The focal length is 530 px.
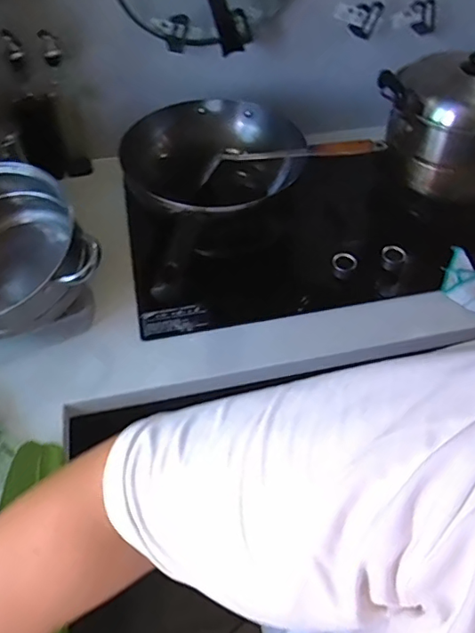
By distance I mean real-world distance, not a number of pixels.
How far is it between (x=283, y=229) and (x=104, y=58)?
0.459 metres

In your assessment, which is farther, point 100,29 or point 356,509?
point 100,29

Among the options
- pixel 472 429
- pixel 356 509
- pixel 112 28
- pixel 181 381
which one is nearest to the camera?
pixel 472 429

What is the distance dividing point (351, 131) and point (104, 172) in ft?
1.869

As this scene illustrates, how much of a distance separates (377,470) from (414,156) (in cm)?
79.4

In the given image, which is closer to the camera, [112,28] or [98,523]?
[98,523]

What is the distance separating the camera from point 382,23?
994mm

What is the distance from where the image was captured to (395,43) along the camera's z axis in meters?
0.999

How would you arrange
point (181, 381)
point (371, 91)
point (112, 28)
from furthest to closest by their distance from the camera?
1. point (371, 91)
2. point (112, 28)
3. point (181, 381)

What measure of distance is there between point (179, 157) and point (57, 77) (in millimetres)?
289

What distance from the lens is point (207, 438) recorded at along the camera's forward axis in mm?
298

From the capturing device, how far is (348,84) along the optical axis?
42.14 inches

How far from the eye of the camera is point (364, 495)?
0.704 feet

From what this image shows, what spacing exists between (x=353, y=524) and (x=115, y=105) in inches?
38.57

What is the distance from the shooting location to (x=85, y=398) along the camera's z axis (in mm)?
785

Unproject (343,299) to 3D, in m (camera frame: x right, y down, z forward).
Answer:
(0.206, -0.036, 1.034)

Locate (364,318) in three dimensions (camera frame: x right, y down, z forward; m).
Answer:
(0.202, 0.002, 0.854)

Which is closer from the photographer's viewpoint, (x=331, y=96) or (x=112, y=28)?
(x=112, y=28)

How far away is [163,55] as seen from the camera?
943mm

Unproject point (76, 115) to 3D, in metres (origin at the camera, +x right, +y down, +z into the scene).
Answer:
(-0.320, -0.398, 1.011)

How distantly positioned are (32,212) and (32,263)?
9.1cm

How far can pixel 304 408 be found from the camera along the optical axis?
0.260 metres

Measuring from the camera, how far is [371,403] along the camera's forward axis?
230 mm
